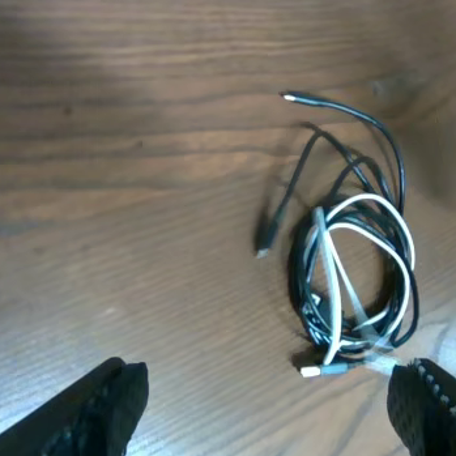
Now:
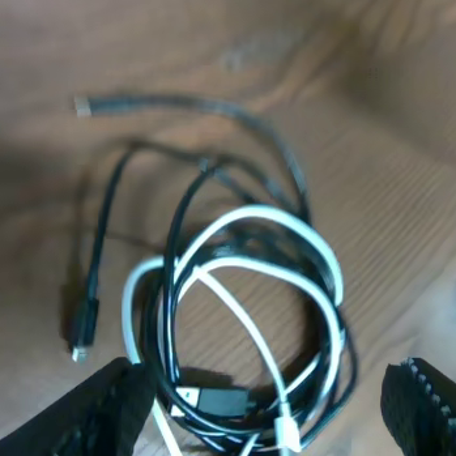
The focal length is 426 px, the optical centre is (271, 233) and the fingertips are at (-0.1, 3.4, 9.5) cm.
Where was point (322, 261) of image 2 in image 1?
[406, 243]
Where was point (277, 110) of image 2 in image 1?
[399, 132]
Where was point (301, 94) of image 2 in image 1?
[415, 125]
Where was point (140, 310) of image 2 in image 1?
[293, 240]
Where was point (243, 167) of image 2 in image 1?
[369, 165]
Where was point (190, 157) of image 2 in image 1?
[341, 148]
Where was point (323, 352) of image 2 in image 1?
[392, 306]
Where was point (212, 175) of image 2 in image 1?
[353, 166]
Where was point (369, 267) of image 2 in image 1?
[428, 264]
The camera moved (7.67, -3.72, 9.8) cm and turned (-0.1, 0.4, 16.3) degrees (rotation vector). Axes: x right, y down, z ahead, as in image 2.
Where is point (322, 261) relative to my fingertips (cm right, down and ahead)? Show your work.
Same point in image 1: (406, 243)
Lens distortion: small
Without the rotation = (406, 243) rotated by (0.1, -0.4, -16.3) degrees = (400, 204)
Parallax in x = 400 − 322 = 78 px
Pixels from centre = 400 − 271 = 129 px
Depth = (focal length × move right − pixels from centre × move ahead) / parallax = (426 × 7.67 − 129 × 9.8) / 78 = (3267.42 − 1264.2) / 78 = 2003.22 / 78 = 25.7 cm
Right of the camera = (x − centre x) × depth / focal length = (322 − 271) × 25.7 / 426 = 3.1 cm
Down from the camera = (y − centre y) × depth / focal length = (261 − 233) × 25.7 / 426 = 1.7 cm
From the fingertips = (right, down, depth) − fingertips = (3.1, 1.7, 25.7) − (-0.1, 3.4, 9.5) = (3.2, -1.7, 16.2) cm
Between the fingers? no
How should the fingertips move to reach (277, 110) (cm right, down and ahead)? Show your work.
Same point in image 1: (399, 132)
Lens distortion: small
Without the rotation = (399, 132) rotated by (0.1, -0.4, -16.3) degrees = (362, 100)
Parallax in x = 362 − 277 = 85 px
Pixels from centre = 362 − 271 = 91 px
Depth = (focal length × move right − pixels from centre × move ahead) / parallax = (426 × 7.67 − 91 × 9.8) / 85 = (3267.42 − 891.8) / 85 = 2375.62 / 85 = 27.9 cm
Right of the camera = (x − centre x) × depth / focal length = (277 − 271) × 27.9 / 426 = 0.4 cm
Down from the camera = (y − centre y) × depth / focal length = (110 − 233) × 27.9 / 426 = -8.1 cm
From the fingertips = (right, down, depth) − fingertips = (0.4, -8.1, 27.9) − (-0.1, 3.4, 9.5) = (0.5, -11.5, 18.4) cm
Between the fingers? no
